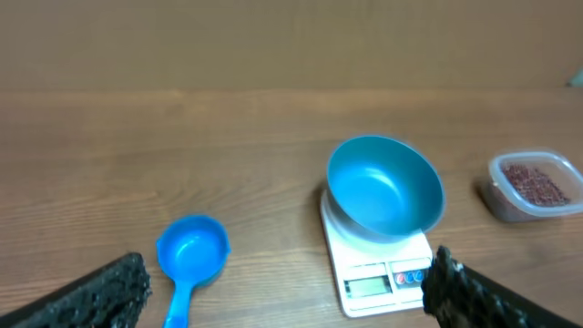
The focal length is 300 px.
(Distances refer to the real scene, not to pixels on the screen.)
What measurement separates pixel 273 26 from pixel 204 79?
7.05 inches

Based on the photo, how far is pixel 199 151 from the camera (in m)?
0.527

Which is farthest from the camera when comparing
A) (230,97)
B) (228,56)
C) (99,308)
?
(230,97)

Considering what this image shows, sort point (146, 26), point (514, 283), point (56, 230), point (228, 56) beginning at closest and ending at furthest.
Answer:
point (56, 230)
point (514, 283)
point (146, 26)
point (228, 56)

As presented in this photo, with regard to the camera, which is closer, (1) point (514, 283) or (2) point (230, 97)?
(1) point (514, 283)

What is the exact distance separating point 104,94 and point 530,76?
1.037 m

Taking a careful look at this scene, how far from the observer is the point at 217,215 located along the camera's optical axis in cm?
45.7

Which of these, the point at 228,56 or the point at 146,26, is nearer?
the point at 146,26

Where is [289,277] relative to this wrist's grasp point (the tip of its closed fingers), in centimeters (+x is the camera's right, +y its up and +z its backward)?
(-0.4, -12.5, -32.1)

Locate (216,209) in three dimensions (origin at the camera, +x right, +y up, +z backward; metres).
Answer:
(-0.119, -0.070, -0.464)

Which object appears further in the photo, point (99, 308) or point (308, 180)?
point (308, 180)

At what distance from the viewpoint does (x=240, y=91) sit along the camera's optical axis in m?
0.639

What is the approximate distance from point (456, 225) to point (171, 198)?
47.7 cm

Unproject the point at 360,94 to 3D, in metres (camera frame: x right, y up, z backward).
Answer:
(0.157, 0.163, -0.687)

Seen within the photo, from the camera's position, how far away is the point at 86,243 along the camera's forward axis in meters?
0.406

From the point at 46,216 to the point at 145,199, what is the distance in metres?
0.133

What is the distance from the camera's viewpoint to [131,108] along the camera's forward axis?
567 mm

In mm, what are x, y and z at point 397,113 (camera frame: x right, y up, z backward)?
(236, 115, -663)

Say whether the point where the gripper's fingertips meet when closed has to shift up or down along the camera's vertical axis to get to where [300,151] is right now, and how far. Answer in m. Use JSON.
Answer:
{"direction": "up", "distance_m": 0.058}

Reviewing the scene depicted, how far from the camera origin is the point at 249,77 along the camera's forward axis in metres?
0.628

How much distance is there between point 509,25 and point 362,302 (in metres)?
0.671

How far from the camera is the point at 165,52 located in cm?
55.2

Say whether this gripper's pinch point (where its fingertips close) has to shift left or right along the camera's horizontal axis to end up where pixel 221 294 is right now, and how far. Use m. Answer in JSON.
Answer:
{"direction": "left", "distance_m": 0.093}

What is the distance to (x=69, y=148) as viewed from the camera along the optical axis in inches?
19.47

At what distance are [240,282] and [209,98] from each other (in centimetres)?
37.7

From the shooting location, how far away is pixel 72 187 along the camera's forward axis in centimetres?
45.3

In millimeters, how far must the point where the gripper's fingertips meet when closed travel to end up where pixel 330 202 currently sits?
335
